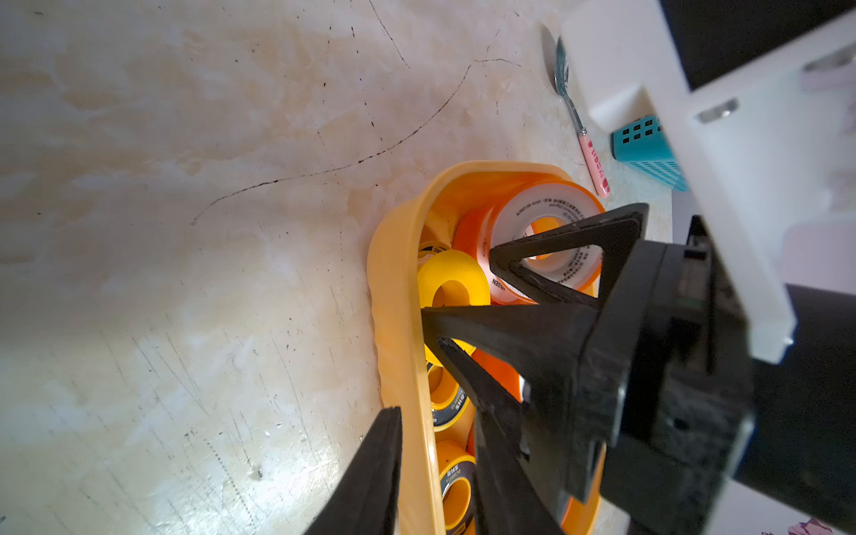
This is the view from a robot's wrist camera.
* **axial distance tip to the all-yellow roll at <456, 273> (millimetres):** 77
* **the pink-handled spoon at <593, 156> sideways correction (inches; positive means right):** 7.4
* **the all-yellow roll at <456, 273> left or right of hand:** right
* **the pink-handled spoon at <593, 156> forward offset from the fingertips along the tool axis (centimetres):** 29.4
